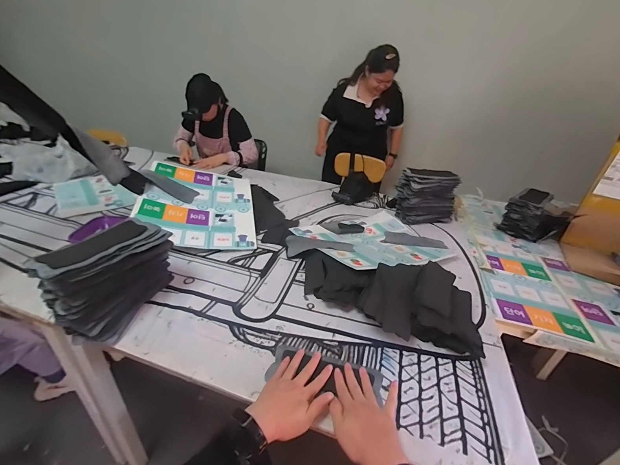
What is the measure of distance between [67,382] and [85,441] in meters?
0.326

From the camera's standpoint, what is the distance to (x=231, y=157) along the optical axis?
5.900 ft

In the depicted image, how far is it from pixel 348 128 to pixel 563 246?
151.7 centimetres

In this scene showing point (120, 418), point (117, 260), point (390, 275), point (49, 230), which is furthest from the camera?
point (49, 230)

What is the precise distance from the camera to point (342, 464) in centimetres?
88.2

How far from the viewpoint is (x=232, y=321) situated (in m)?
0.699

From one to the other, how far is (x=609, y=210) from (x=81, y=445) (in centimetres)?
236.4

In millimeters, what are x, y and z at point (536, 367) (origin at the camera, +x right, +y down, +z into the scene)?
(1282, 765, 1605)

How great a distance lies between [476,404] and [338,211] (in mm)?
880

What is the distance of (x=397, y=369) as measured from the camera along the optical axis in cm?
61.5

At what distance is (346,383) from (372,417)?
91mm

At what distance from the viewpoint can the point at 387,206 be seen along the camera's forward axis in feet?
4.589

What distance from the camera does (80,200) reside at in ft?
3.956

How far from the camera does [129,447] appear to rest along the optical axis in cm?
92.7

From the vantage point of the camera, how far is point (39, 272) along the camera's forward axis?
1.738 feet

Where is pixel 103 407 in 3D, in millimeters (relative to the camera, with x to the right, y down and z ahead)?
(-611, 516, 838)

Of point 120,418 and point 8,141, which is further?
point 8,141

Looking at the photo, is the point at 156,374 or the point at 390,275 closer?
the point at 390,275

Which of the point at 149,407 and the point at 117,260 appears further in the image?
the point at 149,407

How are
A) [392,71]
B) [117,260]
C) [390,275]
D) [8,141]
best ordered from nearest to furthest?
1. [117,260]
2. [390,275]
3. [392,71]
4. [8,141]

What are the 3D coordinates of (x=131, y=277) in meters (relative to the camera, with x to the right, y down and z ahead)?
(-0.418, 0.104, 0.663)

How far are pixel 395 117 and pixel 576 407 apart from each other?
2.003 meters

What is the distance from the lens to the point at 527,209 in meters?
1.176
